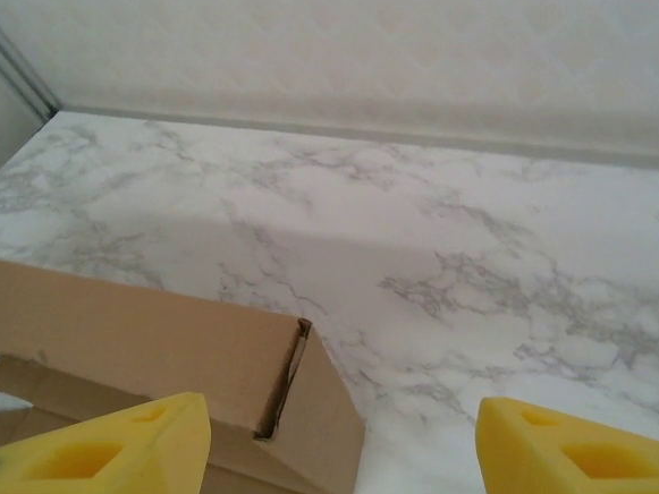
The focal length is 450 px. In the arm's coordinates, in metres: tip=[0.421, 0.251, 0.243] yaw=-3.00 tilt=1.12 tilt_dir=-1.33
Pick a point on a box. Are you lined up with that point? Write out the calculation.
Box: at (92, 348)
Where the gripper would land, going straight down: below the picture
Error right in the picture ~ -0.125 m
Error up in the picture ~ 0.056 m
Picture right, in the arm's axes = (cos(yaw), sin(yaw)) = (cos(-3.00), sin(-3.00)) = (-0.990, -0.141)
Picture up, in the arm's axes = (-sin(yaw), cos(yaw)) = (0.141, -0.990)
Move = error right * picture right + error up * picture up = -0.125 * (-0.990, -0.141) + 0.056 * (0.141, -0.990) = (0.132, -0.038) m
New position = tip + move = (0.421, 0.251) + (0.132, -0.038) = (0.553, 0.213) m
Distance to move = sqrt(0.132**2 + (-0.038)**2) = 0.137 m
Lined up (within 0.02 m)? 0.137 >= 0.02, so no
